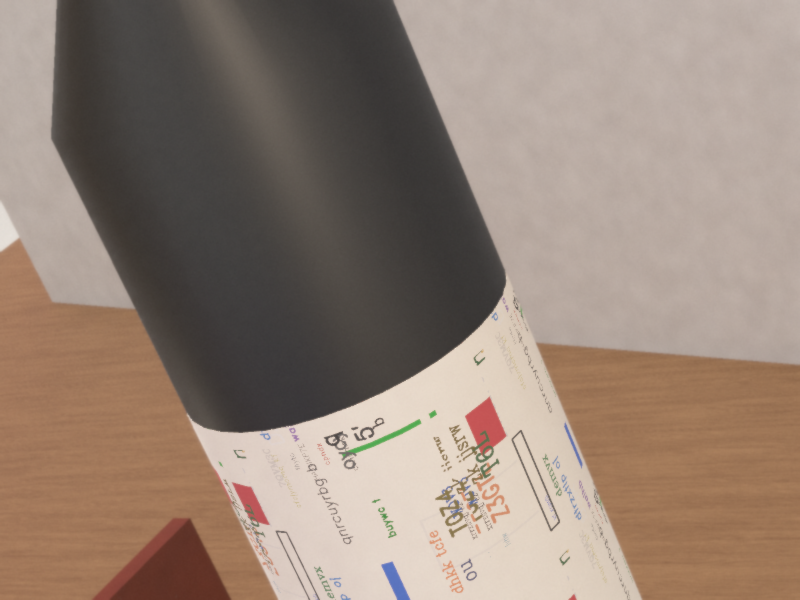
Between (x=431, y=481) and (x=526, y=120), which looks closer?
(x=431, y=481)

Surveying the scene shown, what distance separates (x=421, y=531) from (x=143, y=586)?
115.9 centimetres

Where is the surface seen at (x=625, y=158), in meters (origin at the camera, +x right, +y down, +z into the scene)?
(0.429, -0.269, 3.761)

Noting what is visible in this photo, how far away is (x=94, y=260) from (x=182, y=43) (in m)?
5.191

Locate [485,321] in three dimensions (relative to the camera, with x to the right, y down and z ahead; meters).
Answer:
(0.020, 0.005, 0.474)

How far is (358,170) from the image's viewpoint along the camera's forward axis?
446 mm

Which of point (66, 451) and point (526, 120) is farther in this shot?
point (66, 451)

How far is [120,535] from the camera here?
4.236m

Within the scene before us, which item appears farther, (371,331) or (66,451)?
(66,451)

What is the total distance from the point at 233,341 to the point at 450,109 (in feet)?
11.897

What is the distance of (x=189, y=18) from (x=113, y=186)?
43 mm

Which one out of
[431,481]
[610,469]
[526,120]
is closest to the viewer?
[431,481]

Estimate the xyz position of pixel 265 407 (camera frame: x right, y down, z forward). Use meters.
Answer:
(-0.031, 0.025, 0.463)

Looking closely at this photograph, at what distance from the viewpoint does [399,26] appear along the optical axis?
18.29 inches

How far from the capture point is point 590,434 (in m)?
3.806

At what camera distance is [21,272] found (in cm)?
631.1

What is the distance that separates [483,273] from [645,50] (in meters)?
3.151

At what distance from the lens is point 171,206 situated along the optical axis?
44.4 cm

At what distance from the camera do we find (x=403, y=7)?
3987 millimetres

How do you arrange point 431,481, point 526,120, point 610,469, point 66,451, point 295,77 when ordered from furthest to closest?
point 66,451 → point 526,120 → point 610,469 → point 431,481 → point 295,77

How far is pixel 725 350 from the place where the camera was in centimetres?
385.6

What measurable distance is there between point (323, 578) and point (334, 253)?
0.087 m

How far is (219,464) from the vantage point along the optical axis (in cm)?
48.8
